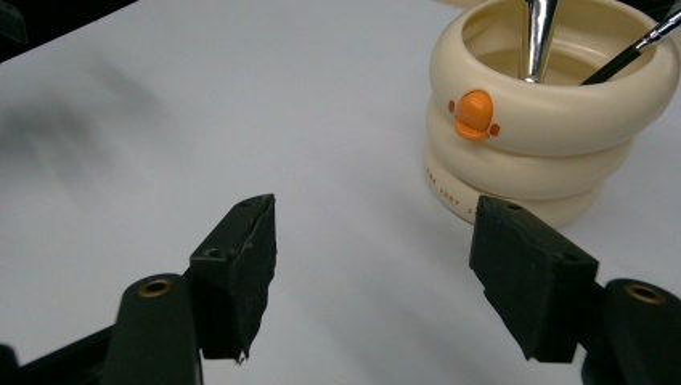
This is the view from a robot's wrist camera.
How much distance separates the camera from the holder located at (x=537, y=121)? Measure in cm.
13.7

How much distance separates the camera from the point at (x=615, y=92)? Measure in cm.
13.3

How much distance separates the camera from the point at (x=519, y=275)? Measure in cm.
7.7

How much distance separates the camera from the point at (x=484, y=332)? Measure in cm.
17.1

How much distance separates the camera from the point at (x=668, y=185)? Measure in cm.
20.7

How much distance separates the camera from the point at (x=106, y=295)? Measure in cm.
22.0

